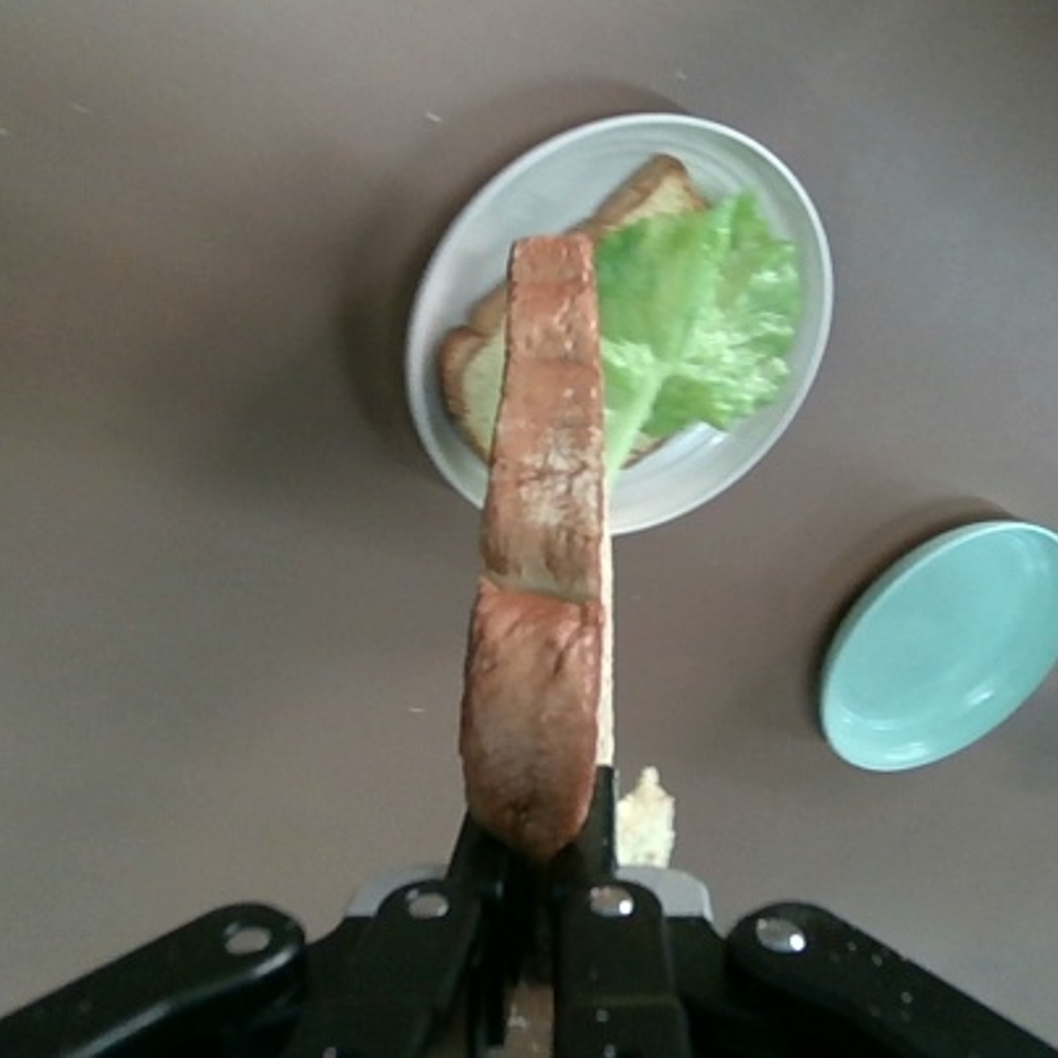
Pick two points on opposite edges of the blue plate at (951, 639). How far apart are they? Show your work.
Actual size ≈ 20.3 cm
Opposite edges: (838, 754), (1057, 535)
Size in pixels = √((1057 - 838)² + (754 - 535)²) = 310 px
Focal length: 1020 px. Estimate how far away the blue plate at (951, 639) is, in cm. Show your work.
Depth = focal length × actual size / size in pixels = 1020 × 20.3 / 310 = 66.8 cm
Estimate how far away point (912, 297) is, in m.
0.53
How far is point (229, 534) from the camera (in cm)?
44.3
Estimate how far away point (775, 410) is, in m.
0.51
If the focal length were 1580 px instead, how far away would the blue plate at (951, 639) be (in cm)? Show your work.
Depth = focal length × actual size / size in pixels = 1580 × 20.3 / 310 = 103.5 cm
